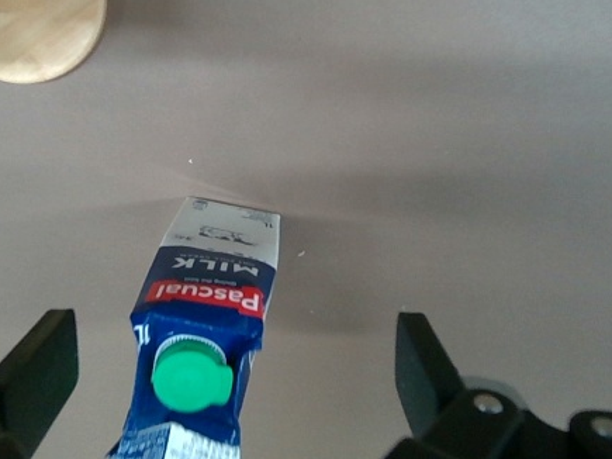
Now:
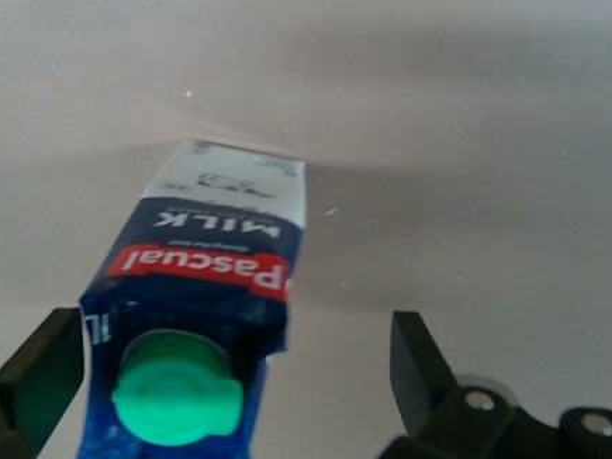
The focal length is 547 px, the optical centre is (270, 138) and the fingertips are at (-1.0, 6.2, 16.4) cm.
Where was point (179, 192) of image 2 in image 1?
[187, 241]
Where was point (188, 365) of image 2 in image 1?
[198, 358]
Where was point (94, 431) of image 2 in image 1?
[138, 402]
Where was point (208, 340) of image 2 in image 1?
[211, 342]
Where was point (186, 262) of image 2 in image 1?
[196, 292]
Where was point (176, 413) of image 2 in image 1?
[191, 389]
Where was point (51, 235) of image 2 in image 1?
[77, 271]
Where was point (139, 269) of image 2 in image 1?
[166, 297]
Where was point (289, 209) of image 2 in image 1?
[267, 254]
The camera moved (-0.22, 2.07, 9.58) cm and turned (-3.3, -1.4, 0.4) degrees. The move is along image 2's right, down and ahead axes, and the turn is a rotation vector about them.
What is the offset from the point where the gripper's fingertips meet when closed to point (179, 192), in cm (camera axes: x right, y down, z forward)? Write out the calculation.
Same point in image 1: (187, 241)
Lens distortion: small
Without the rotation = (187, 241) rotated by (3.3, 1.4, -0.4) degrees = (202, 209)
Disparity in x = 202 - 179 = 23 px
Pixels from centre = 202 - 270 = -68 px
Depth = (focal length × move right - pixels from centre × move ahead) / disparity = (547 × (-0.22) - (-68) × 9.58) / 23 = (-120.34 - (-651.44)) / 23 = 531.1 / 23 = 23.1 cm
Right of the camera = (x - centre x) × depth / focal length = (179 - 270) × 23.1 / 547 = -3.8 cm
Down from the camera = (y - centre y) × depth / focal length = (192 - 138) × 23.1 / 547 = 2.3 cm
From the fingertips = (right, down, depth) - fingertips = (-3.8, 2.3, 23.1) - (-1.0, 6.2, 16.4) = (-2.8, -3.9, 6.7) cm
Would closing now pinch that exact spot? no
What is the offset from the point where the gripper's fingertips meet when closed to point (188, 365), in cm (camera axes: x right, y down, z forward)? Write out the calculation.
Same point in image 1: (198, 358)
Lens distortion: small
Without the rotation = (198, 358) rotated by (3.3, 1.4, -0.4) degrees = (214, 322)
Disparity in y = 322 - 365 = -43 px
Pixels from centre = 322 - 138 = 184 px
Depth = (focal length × move down - pixels from centre × move ahead) / disparity = (547 × 2.07 - 184 × 9.58) / (-43) = (1132.29 - 1762.72) / (-43) = -630.43 / (-43) = 14.7 cm
Right of the camera = (x - centre x) × depth / focal length = (188 - 270) × 14.7 / 547 = -2.2 cm
Down from the camera = (y - centre y) × depth / focal length = (365 - 138) × 14.7 / 547 = 6.1 cm
From the fingertips = (right, down, depth) - fingertips = (-2.2, 6.1, 14.7) - (-1.0, 6.2, 16.4) = (-1.2, -0.1, -1.7) cm
Would closing now pinch that exact spot? yes
